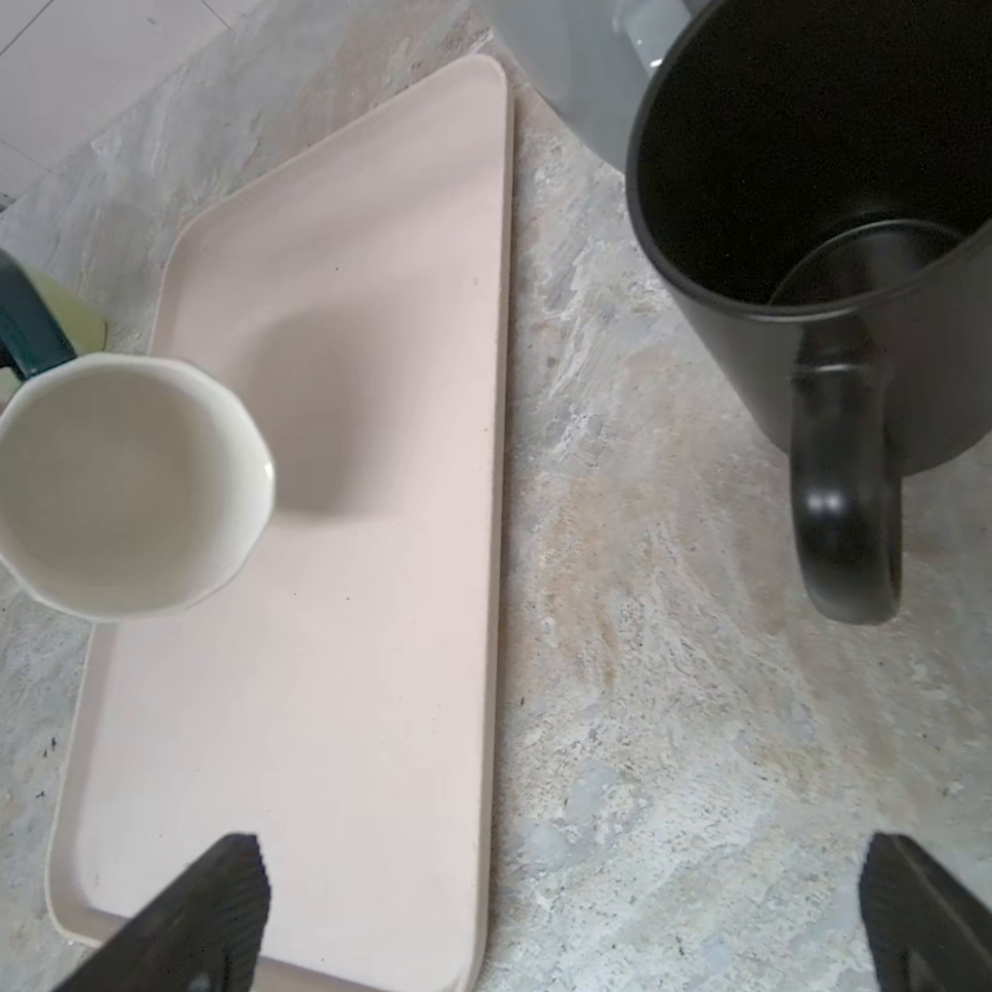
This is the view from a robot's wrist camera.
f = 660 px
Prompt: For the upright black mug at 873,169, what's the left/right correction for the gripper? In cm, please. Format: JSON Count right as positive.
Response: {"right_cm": 8}

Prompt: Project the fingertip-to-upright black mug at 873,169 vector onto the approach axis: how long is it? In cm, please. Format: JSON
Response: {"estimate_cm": 14}

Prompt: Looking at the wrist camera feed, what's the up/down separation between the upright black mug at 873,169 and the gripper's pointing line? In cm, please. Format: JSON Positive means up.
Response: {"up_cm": 8}

